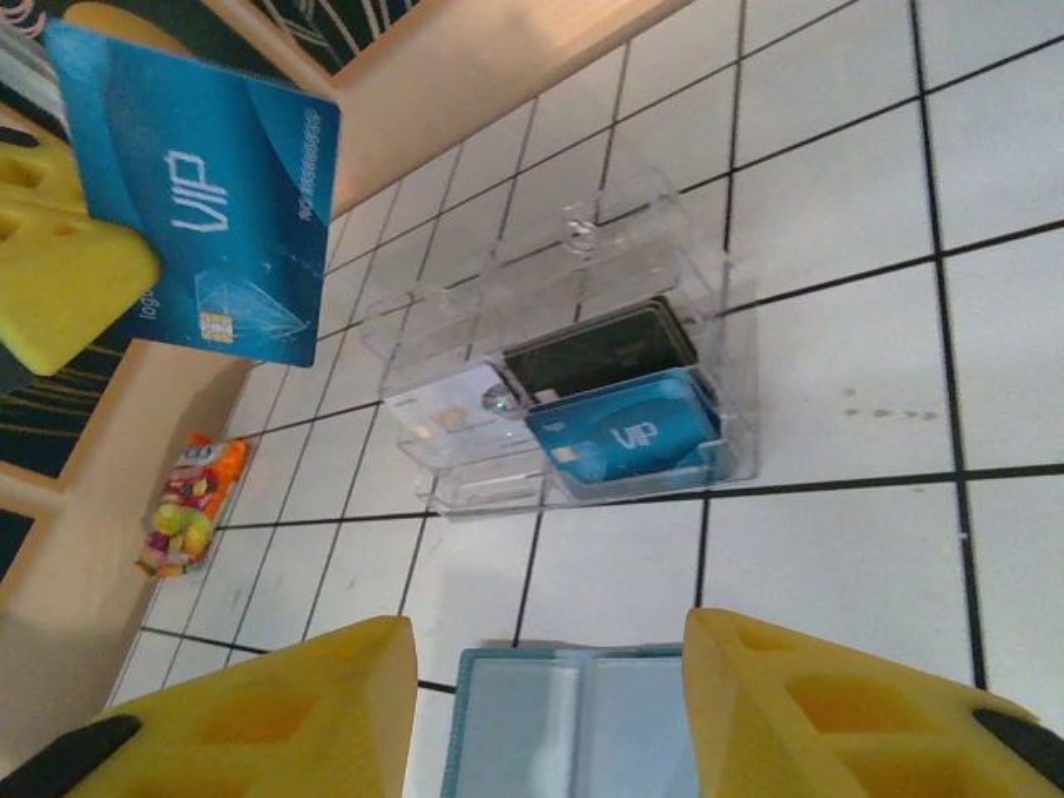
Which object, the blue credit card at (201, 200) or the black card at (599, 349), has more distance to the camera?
The black card
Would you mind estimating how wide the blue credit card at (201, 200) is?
5.3 cm
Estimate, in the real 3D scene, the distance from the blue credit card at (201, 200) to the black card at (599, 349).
17.9 cm
